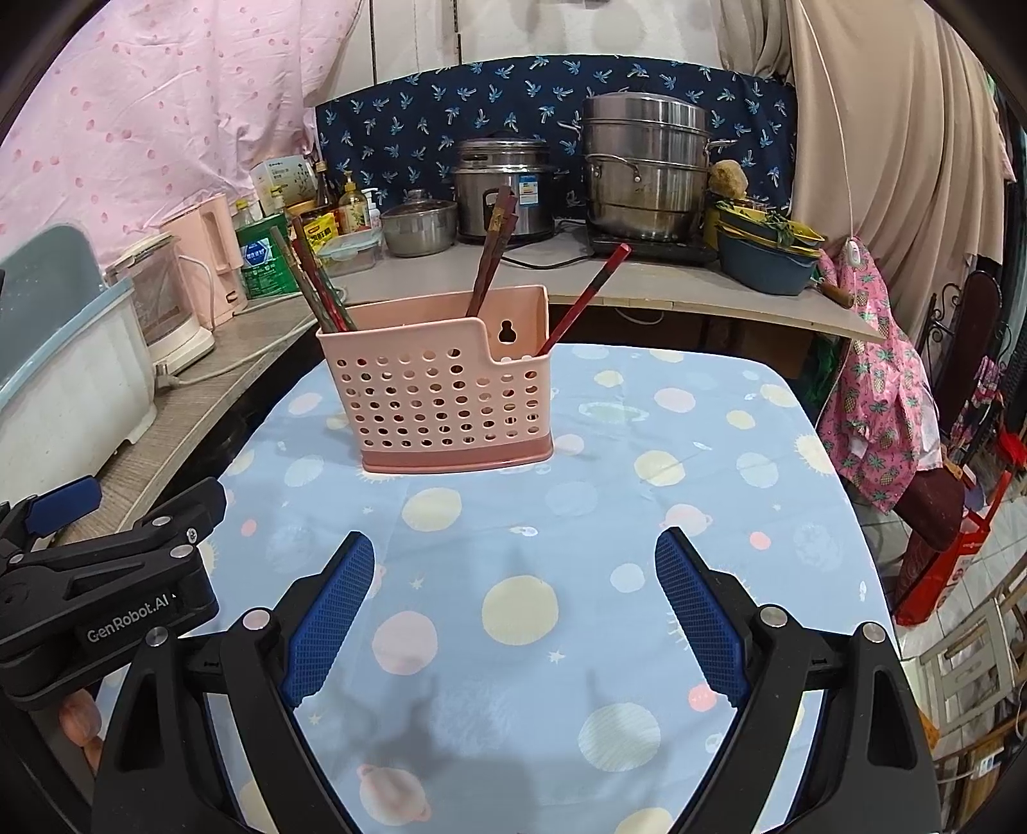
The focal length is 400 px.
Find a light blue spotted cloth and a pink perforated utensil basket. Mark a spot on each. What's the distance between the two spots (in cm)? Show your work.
Light blue spotted cloth: at (515, 682), depth: about 21.4 cm
Pink perforated utensil basket: at (440, 389), depth: about 31.1 cm
Gap across the image: about 19.9 cm
Depth gap = 31.1 - 21.4 = 9.7 cm
Distance = sqrt(gap across the image^2 + depth gap^2) = sqrt(19.9^2 + 9.7^2) = 22.1 cm
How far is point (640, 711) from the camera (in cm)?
19.0
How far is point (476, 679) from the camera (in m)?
0.217
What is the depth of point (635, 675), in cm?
21.0
